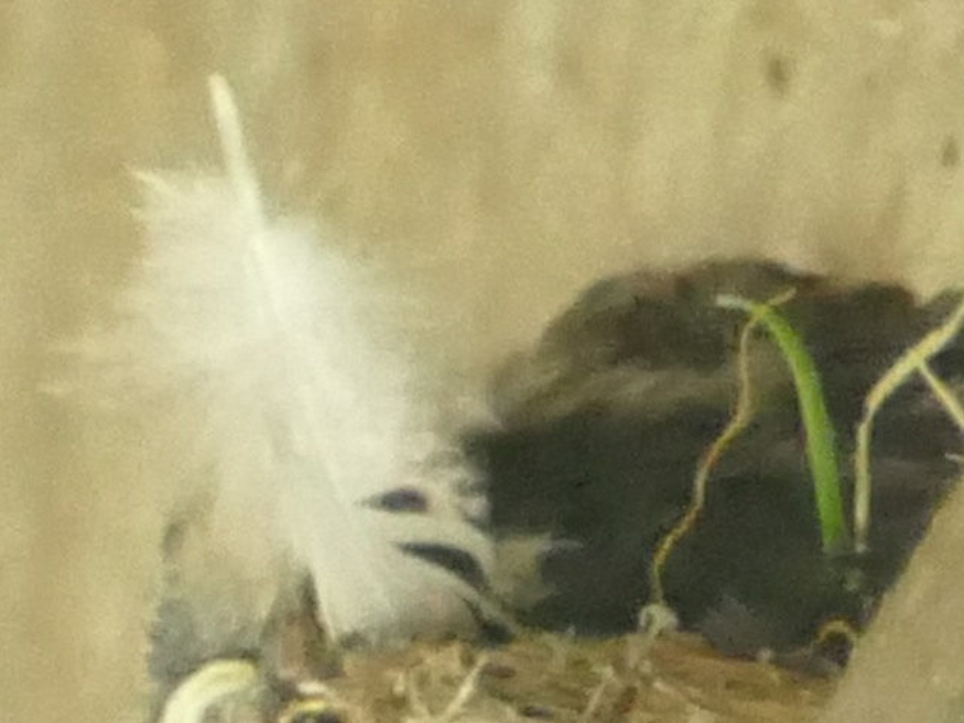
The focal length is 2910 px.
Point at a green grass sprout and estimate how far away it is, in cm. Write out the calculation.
Location: (809, 417)
Edges: (767, 302), (847, 550)
Span in pixels = sqrt((847 - 767)^2 + (550 - 302)^2) = 261 px
Real span: about 2.5 cm
Distance from the camera = focal length * real span / span in pixels = 2910 * 2.5 / 261 = 27.9 cm
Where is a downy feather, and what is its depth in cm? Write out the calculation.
Location: (288, 422)
Edges: (210, 81), (373, 638)
Span in pixels = sqrt((373 - 210)^2 + (638 - 81)^2) = 580 px
Real span: about 5.4 cm
Distance from the camera = focal length * real span / span in pixels = 2910 * 5.4 / 580 = 27.1 cm
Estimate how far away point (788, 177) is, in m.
0.336
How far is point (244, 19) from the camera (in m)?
0.311
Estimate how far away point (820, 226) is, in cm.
33.7
